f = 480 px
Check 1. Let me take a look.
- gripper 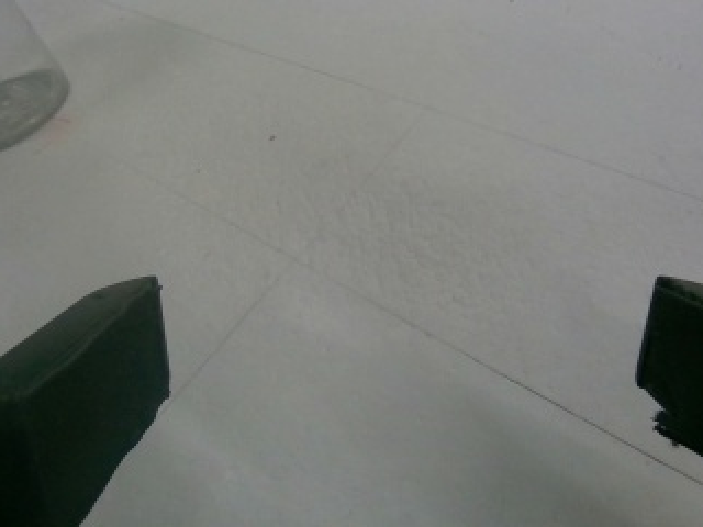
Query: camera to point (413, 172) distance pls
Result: 0.192 m
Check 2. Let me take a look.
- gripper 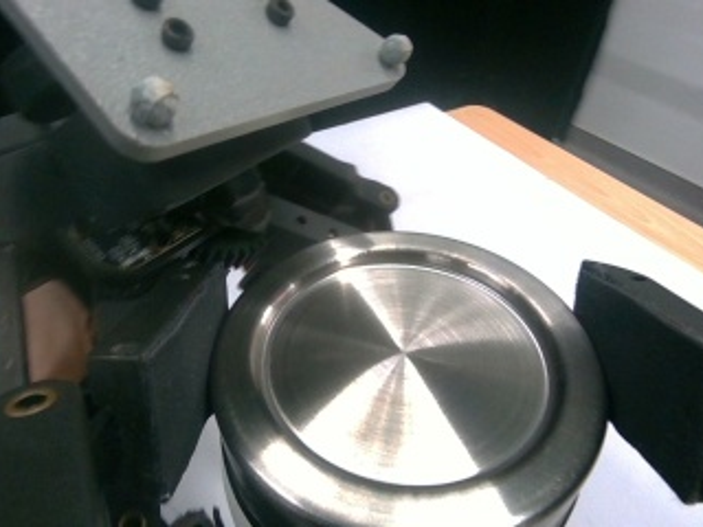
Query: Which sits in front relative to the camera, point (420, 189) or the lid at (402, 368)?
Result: the lid at (402, 368)
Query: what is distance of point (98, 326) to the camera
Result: 0.097 m
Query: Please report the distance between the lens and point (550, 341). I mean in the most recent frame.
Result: 0.085 m
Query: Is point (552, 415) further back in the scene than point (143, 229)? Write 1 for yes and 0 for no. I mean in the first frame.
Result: 0
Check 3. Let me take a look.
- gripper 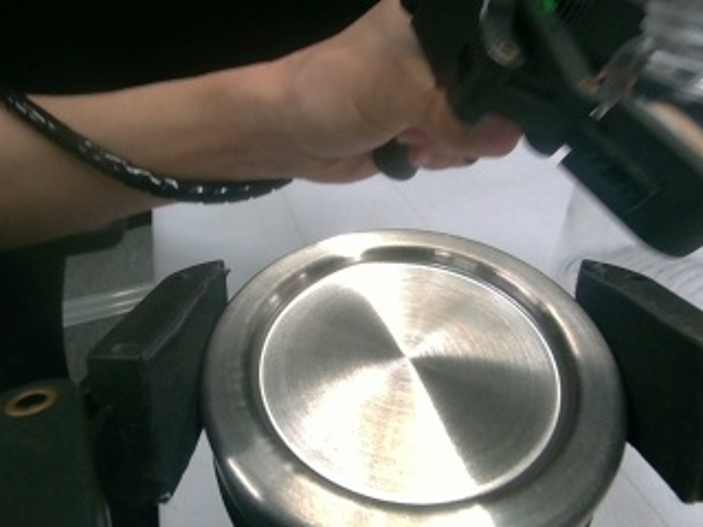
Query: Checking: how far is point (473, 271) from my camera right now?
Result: 0.089 m
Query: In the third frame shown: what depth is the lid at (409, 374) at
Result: 0.073 m
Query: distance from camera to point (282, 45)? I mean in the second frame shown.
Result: 0.074 m
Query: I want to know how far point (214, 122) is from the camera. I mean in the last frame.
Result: 0.215 m
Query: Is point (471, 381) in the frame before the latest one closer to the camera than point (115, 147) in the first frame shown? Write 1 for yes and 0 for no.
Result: 1
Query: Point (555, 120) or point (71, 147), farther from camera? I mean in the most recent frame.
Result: point (71, 147)
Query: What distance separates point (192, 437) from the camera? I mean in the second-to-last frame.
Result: 0.074 m
